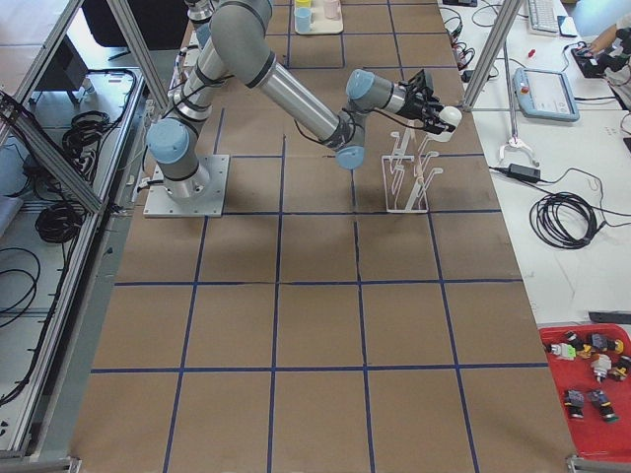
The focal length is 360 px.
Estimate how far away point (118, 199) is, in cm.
218.6
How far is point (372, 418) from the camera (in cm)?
88.6
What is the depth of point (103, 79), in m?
2.484
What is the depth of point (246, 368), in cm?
94.5
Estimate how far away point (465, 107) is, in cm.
139.2
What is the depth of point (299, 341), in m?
0.980
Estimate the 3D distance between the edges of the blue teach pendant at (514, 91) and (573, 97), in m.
0.233
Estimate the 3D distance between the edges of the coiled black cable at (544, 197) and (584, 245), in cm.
20.3
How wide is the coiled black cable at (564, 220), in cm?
23.6
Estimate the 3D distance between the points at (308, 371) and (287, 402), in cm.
8.8
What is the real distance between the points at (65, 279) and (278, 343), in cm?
137.4
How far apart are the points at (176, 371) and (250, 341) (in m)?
0.201
